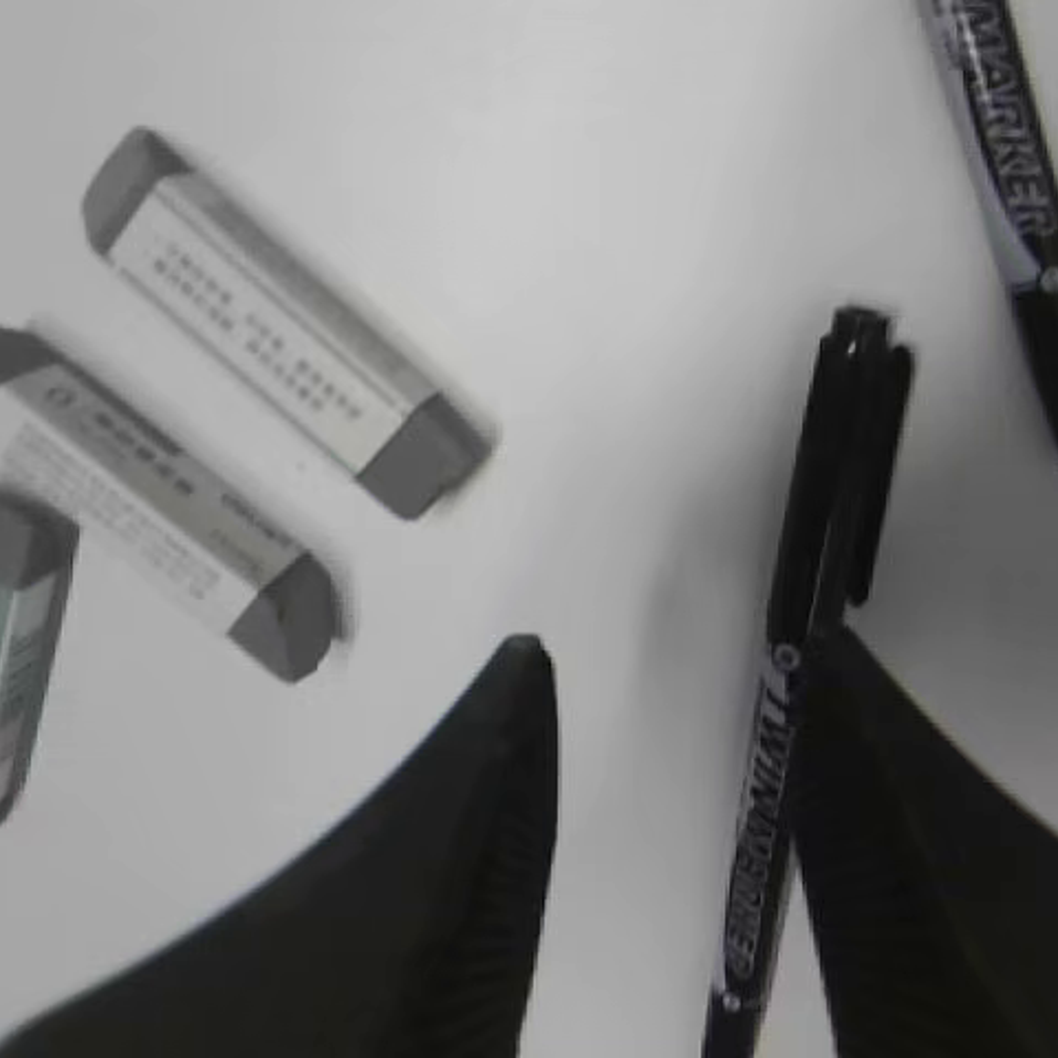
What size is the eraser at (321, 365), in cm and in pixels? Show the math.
Physical size ≈ 6.4 cm
Opposite edges: (100, 169), (455, 484)
Apparent size = sqrt((455 - 100)^2 + (484 - 169)^2) = 475 px
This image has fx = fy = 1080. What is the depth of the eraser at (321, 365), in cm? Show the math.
Distance = focal length * physical size / apparent size = 1080 * 6.4 / 475 = 14.6 cm
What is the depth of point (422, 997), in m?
0.064
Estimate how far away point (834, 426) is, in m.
0.149
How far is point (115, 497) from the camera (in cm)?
15.3
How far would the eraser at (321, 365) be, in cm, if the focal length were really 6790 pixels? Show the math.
Distance = focal length * physical size / apparent size = 6790 * 6.4 / 475 = 91.5 cm
